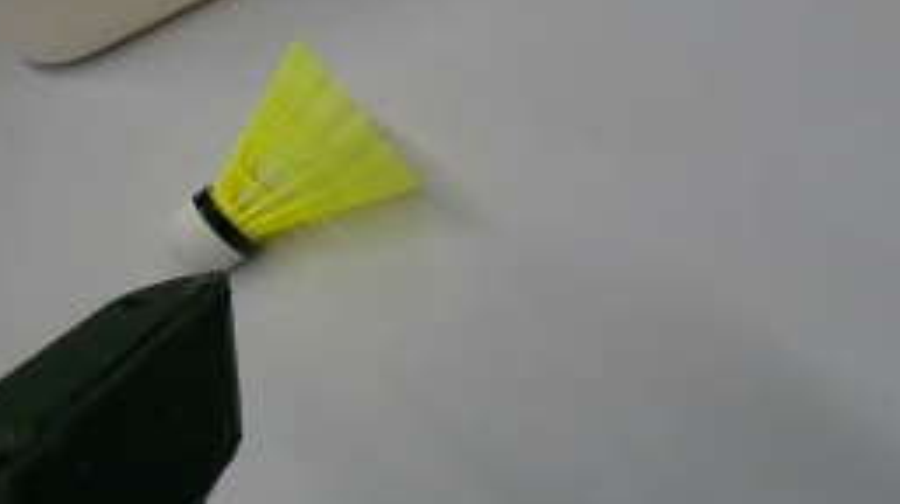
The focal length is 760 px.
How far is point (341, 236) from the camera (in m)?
0.271
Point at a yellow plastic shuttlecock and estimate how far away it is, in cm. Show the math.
Pixel: (313, 166)
Edge pixels: (187, 260), (359, 111)
Apparent size = sqrt((359 - 187)**2 + (260 - 111)**2) = 228 px
Actual size ~ 7.7 cm
Distance = focal length * actual size / apparent size = 760 * 7.7 / 228 = 25.7 cm
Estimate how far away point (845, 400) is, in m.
0.212
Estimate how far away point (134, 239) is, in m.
0.279
